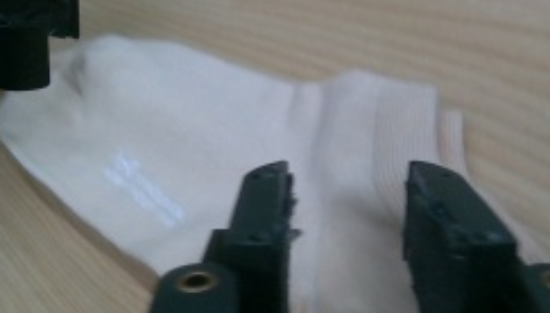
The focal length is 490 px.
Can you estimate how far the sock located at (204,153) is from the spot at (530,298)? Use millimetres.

That's roughly 119 mm.

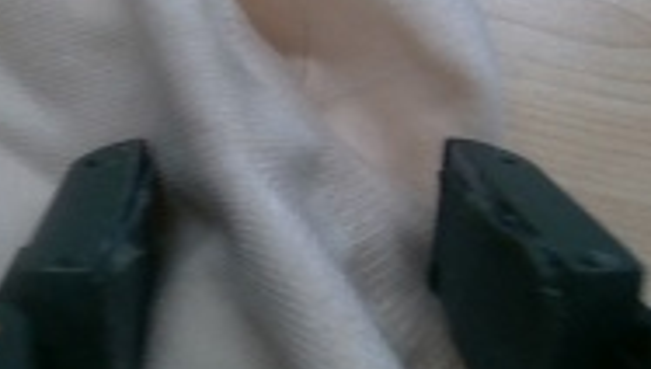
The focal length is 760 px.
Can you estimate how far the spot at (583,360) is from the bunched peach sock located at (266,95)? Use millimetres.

That's roughly 50 mm.

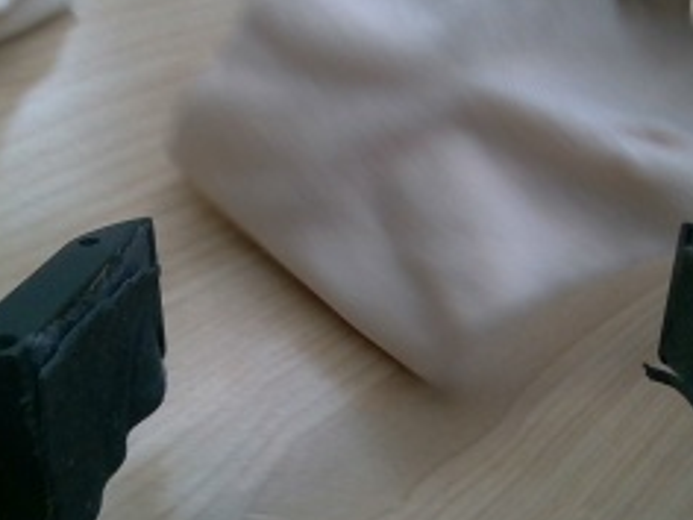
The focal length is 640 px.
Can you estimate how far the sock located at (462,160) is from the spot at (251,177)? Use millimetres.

That's roughly 47 mm.

